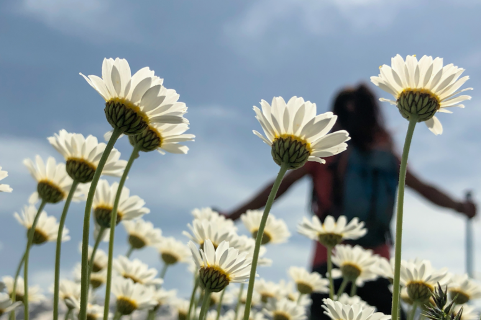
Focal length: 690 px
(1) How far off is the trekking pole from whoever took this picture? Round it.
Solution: About 11 feet.
